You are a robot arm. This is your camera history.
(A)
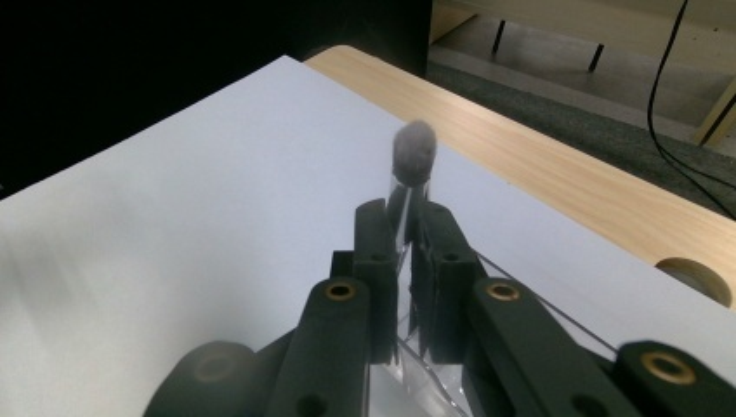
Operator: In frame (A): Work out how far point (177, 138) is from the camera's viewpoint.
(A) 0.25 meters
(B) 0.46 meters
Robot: B
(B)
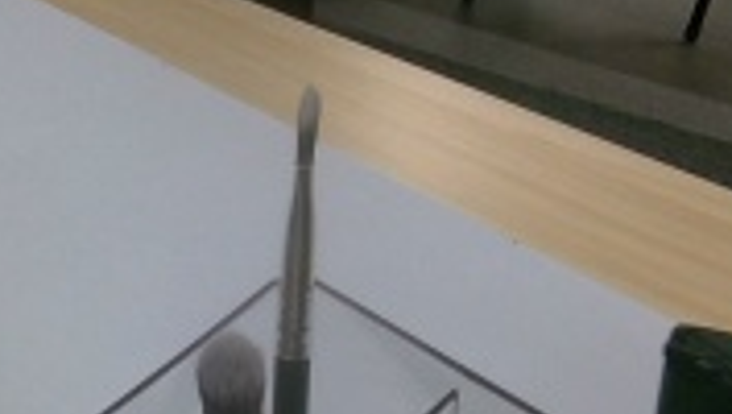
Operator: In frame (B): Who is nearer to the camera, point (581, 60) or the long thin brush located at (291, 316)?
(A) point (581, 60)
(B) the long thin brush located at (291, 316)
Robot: B
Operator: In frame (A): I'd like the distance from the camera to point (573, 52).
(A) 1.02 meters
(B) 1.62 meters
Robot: B
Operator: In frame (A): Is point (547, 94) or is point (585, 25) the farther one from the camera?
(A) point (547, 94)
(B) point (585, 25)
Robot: A
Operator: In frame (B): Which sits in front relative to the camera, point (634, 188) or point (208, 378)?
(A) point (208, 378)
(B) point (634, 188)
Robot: A
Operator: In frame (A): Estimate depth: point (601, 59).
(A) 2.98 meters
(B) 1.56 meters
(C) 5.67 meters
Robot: B
